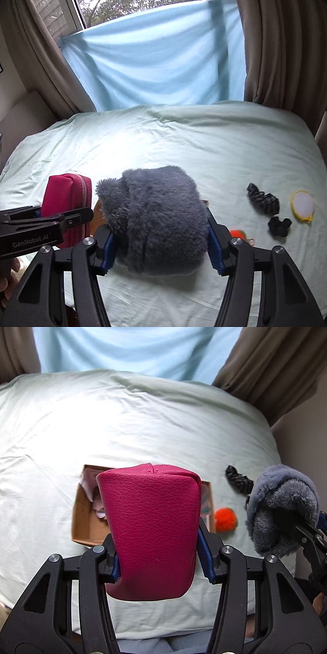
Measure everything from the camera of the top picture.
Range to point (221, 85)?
approx. 0.833 m
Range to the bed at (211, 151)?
approx. 0.549 m
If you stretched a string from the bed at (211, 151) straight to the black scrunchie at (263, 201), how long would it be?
approx. 0.264 m
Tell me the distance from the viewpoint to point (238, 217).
approx. 0.382 m
